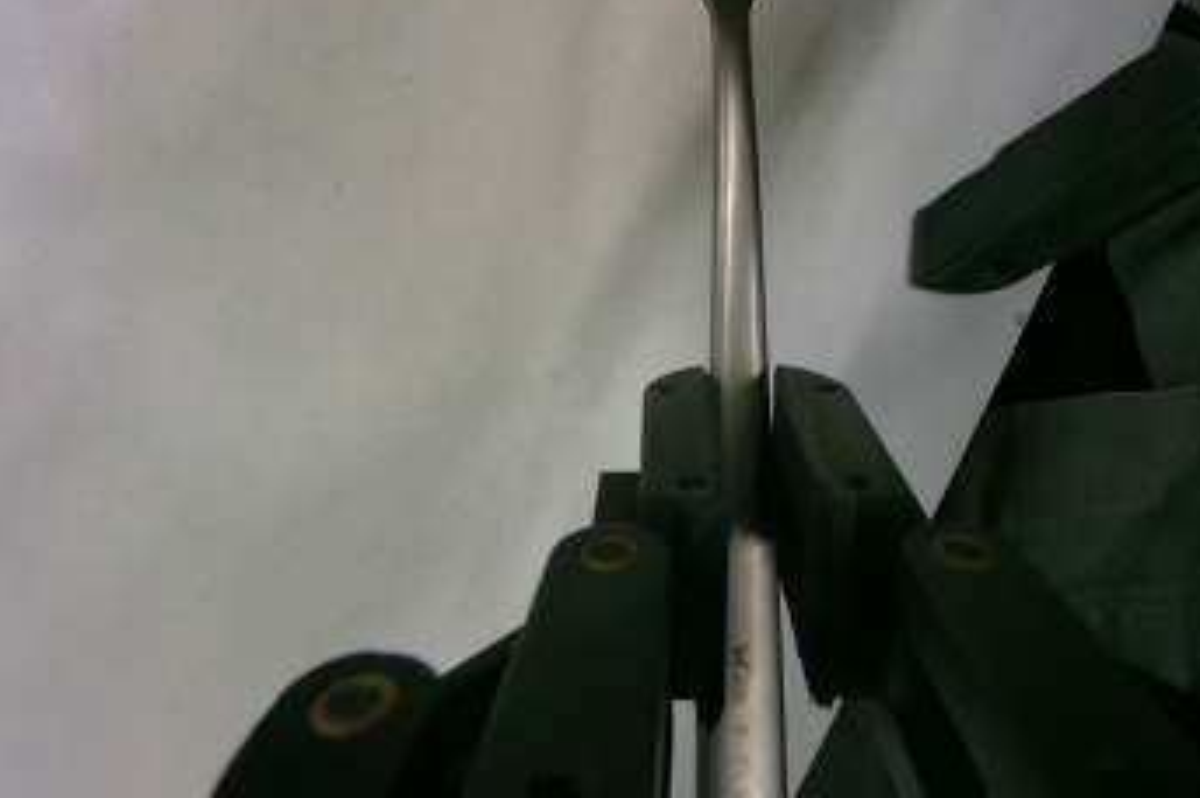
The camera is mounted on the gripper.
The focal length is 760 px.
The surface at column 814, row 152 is 0.000 m above the table.
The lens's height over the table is 0.157 m.
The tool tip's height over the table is 0.047 m.
